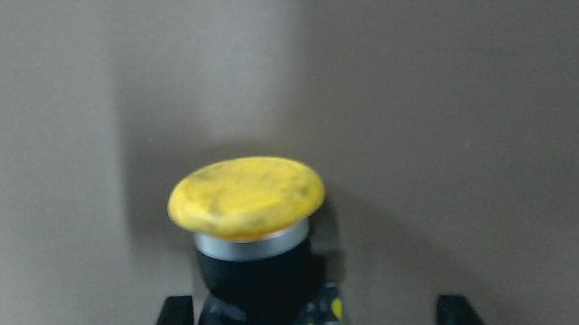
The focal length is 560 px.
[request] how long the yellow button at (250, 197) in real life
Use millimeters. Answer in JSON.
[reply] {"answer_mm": 38}
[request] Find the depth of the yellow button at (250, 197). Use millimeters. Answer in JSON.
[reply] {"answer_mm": 133}
